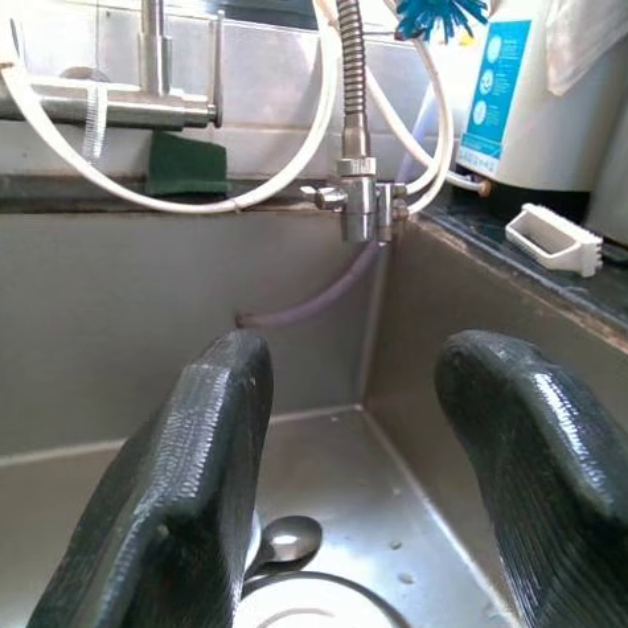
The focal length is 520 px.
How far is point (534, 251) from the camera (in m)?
0.35
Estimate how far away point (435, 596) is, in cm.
37.5
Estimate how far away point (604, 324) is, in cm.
28.5
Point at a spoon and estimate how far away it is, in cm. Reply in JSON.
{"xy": [291, 538], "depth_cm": 40.3}
